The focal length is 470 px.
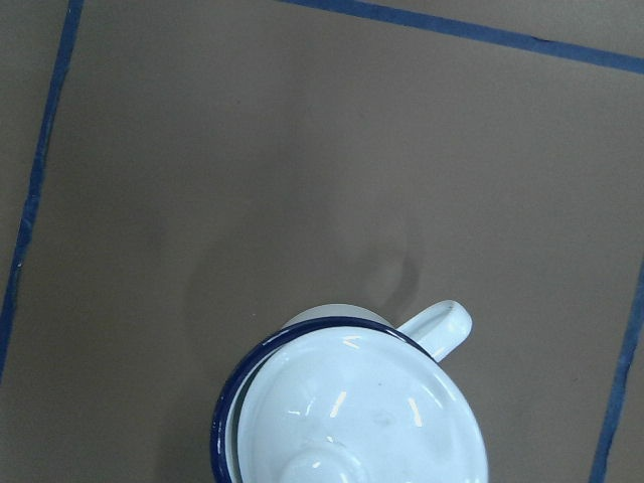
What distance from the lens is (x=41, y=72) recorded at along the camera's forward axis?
307mm

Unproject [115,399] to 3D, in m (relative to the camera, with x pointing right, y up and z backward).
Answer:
(-0.136, -0.102, -0.306)

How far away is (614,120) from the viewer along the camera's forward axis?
293mm

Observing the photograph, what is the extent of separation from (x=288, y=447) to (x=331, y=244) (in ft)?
0.46

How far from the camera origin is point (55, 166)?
30.7 centimetres

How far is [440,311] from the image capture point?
0.824 ft

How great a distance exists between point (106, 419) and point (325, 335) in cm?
19.9

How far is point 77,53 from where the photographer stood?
1.004 feet

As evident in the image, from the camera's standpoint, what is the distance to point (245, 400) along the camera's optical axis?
0.643 feet

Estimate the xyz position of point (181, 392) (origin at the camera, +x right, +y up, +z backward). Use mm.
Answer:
(-92, -97, -304)

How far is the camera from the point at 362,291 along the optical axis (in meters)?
0.30

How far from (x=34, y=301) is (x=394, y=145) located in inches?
10.09

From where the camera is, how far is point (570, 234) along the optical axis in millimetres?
295

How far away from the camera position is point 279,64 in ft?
0.99

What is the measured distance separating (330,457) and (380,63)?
0.23 metres

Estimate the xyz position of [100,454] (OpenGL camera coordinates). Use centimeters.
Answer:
(-14.6, -13.8, -30.6)

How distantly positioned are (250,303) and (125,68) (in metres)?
0.17

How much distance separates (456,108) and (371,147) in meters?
0.06
